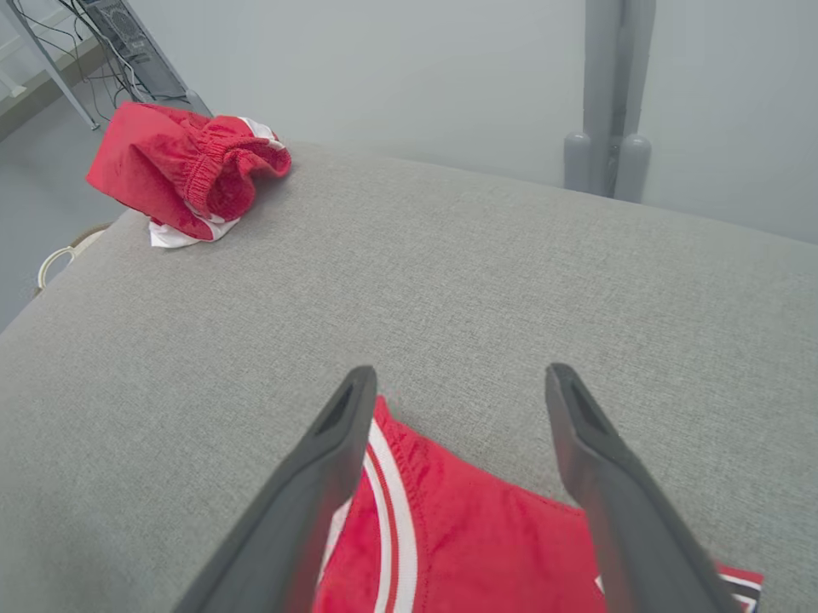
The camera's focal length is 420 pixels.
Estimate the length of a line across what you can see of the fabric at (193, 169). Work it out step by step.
True size ≈ 15.3 cm
Edges: (126, 102), (240, 216)
Size in pixels = sqrt((240 - 126)^2 + (216 - 102)^2) = 161 px
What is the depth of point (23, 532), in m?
0.279
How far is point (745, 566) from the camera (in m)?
0.184
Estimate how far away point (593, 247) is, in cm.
31.6
